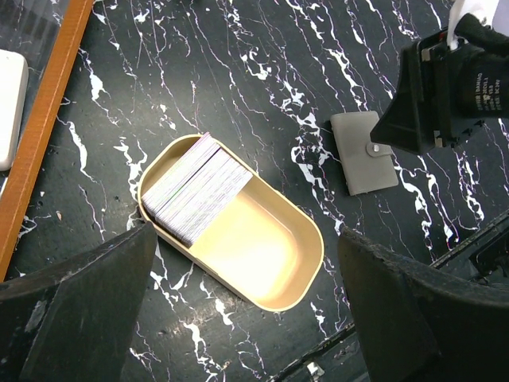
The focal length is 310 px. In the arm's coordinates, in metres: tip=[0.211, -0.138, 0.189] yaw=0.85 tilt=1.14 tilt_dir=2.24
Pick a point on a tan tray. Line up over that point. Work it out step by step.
Tan tray: pixel (262, 247)
Spot straight below the gripper: (191, 248)
Gap right in the image ≈ 0.085 m
Gap up in the image ≈ 0.005 m
Image right, in the arm's axes = (cos(yaw), sin(yaw)) = (cos(0.85), sin(0.85)) = (0.660, 0.751)
Image up, in the arm's axes = (-sin(yaw), cos(yaw)) = (-0.751, 0.660)
Move = gap right × image right + gap up × image up = 0.085 × (0.660, 0.751) + 0.005 × (-0.751, 0.660) = (0.052, 0.067) m
New position = tip + move = (0.211, -0.138) + (0.052, 0.067) = (0.263, -0.071) m
Distance to move = √(0.052² + 0.067²) = 0.085 m
Lined up already (within 0.02 m)? 0.085 ≥ 0.02, so no
